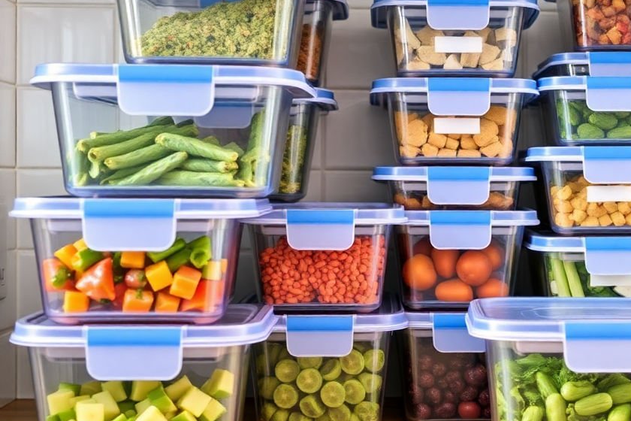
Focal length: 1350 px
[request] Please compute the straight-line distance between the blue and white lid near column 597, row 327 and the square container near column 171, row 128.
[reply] 34 centimeters
